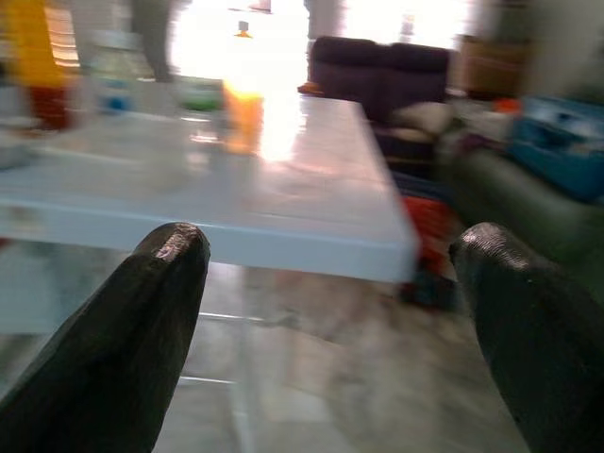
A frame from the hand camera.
what depth is the spot at (188, 106) at
a. 351 mm
b. 770 mm
c. 520 mm
c.
Quick check: how far is the spot at (285, 245) from the spot at (249, 435)?
a. 371 mm
b. 673 mm
b.
In terms of depth, which comes first from the camera: the spot at (245, 211) or the spot at (454, 255)?
a. the spot at (245, 211)
b. the spot at (454, 255)
b.
In this picture, how far from the camera is the spot at (285, 245)?
a. 342 mm
b. 624 mm
c. 102 mm
d. 187 mm
a.
Where along the depth axis is the spot at (249, 435), counting from the camera?
a. 836 mm
b. 1816 mm
a.
Looking at this photo, what's the depth of the spot at (153, 327)?
a. 65 mm
b. 37 mm
a.
